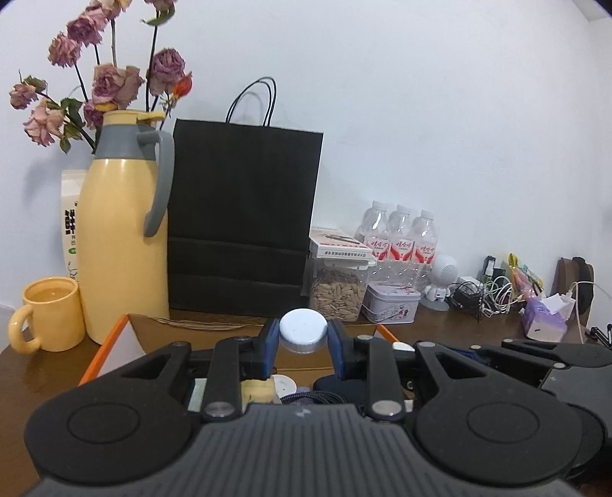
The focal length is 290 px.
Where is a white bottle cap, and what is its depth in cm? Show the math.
Position in the image: (302, 327)
Edges: (280, 331), (326, 331)
Size in pixels = 326 − 280 = 46 px
Actual size ≈ 2.2 cm
Distance from the camera = focal length × actual size / size in pixels = 290 × 2.2 / 46 = 13.9 cm
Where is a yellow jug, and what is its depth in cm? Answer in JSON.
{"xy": [122, 226], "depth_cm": 29.3}
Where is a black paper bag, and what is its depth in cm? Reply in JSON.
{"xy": [243, 185], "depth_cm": 45.4}
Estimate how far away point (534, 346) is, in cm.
13.4
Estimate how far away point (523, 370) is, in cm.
12.6
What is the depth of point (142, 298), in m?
0.331
